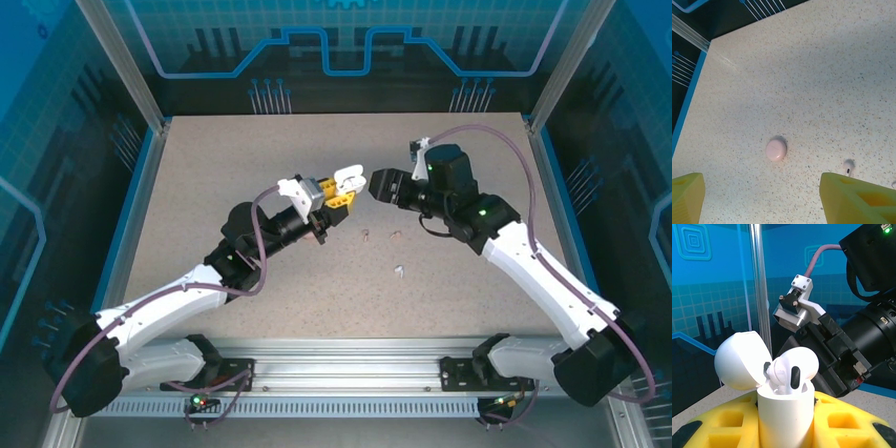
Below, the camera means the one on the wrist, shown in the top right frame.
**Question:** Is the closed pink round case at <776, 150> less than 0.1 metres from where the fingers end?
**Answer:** no

